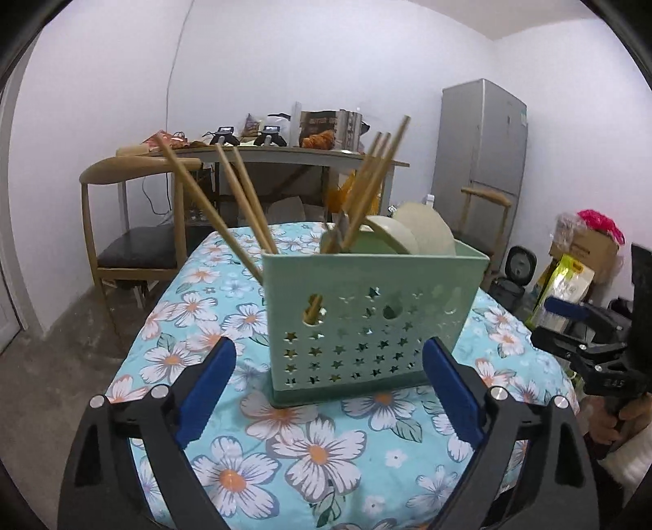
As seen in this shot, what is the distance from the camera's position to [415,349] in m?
0.207

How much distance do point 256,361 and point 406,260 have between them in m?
0.178

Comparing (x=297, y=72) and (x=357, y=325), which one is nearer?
(x=357, y=325)

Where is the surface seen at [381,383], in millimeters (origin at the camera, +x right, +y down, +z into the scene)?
(51, 101, 216)

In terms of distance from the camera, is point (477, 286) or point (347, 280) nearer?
point (347, 280)

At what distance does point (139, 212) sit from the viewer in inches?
56.78

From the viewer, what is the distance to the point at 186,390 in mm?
71

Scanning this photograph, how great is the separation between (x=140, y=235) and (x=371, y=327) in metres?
0.945

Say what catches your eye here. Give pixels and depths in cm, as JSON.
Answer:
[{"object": "cluttered side table", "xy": [285, 155], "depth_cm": 77.4}, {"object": "pale green perforated utensil holder", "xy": [371, 321], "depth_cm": 18.0}, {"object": "wooden chair", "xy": [135, 232], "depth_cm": 76.9}, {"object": "grey fridge", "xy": [481, 142], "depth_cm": 141.4}, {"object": "flowered tablecloth", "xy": [309, 447], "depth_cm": 15.9}]

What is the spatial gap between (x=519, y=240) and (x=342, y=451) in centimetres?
245.6

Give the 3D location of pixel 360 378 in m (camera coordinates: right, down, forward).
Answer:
(0.030, 0.091, 0.207)

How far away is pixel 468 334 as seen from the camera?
0.308m

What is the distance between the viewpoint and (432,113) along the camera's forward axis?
1.836 metres

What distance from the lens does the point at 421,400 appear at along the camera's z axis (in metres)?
0.208

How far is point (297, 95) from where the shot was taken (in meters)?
1.696

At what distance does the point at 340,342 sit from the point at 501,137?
2.144 metres

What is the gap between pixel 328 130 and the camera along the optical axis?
3.066 ft

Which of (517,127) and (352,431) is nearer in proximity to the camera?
(352,431)
